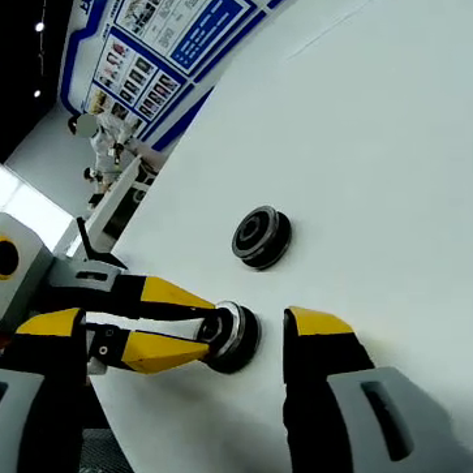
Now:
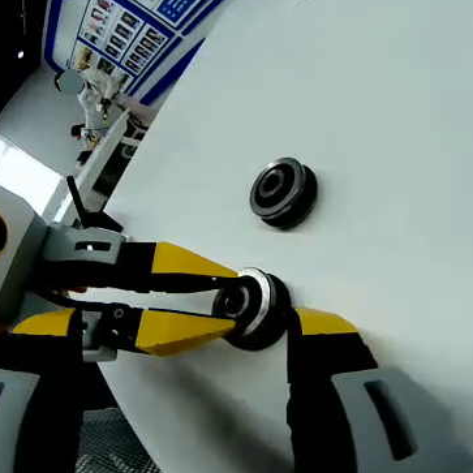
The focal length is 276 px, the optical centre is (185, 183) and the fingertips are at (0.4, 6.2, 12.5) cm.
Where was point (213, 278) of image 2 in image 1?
[192, 308]
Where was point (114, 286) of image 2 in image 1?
[108, 311]
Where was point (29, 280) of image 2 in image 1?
[34, 301]
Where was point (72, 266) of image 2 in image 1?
[72, 292]
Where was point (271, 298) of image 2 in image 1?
[240, 327]
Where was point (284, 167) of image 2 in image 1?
[261, 214]
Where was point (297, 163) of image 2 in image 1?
[273, 210]
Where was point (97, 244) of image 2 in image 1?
[96, 274]
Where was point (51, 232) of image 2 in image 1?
[56, 261]
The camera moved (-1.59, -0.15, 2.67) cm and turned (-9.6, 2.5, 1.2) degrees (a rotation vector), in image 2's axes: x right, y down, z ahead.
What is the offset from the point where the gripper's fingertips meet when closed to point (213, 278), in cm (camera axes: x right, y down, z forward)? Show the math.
Same point in image 1: (192, 308)
Lens distortion: small
Corrected for the turn = (192, 308) rotated by (9.6, -2.5, -1.2) degrees = (182, 256)
Shift in x = 182 - 213 = -31 px
Pixels from centre = 182 - 185 = -3 px
Depth = (focal length · move right - pixels from centre · move ahead) / shift = (276 · (-1.59) - (-3) · 2.67) / (-31) = (-438.84 - (-8.01)) / (-31) = -430.83 / (-31) = 13.9 cm
Right of the camera ≈ 1.5 cm
Down from the camera ≈ 5.0 cm
Offset = (right, down, depth) - fingertips = (1.5, 5.0, 13.9) - (0.4, 6.2, 12.5) = (1.1, -1.2, 1.4) cm
Would the fingertips close on that exact spot? maybe
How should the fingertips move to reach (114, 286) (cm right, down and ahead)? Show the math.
Same point in image 1: (108, 311)
Lens distortion: too large to triangulate
Depth ≈ 15.6 cm
Right of the camera ≈ -4.3 cm
Down from the camera ≈ 6.3 cm
Offset = (right, down, depth) - fingertips = (-4.3, 6.3, 15.6) - (0.4, 6.2, 12.5) = (-4.7, 0.1, 3.1) cm
Would the fingertips close on that exact spot? no
